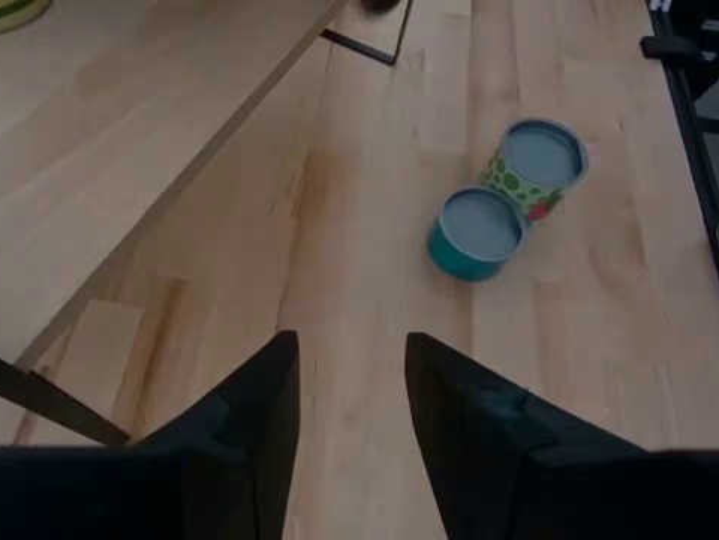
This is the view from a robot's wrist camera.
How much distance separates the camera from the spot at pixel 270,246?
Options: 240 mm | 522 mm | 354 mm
354 mm
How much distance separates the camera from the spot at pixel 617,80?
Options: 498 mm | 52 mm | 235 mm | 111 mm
498 mm
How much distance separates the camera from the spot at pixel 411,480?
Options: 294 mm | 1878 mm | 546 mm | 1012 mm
294 mm
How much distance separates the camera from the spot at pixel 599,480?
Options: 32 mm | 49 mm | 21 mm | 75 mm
49 mm
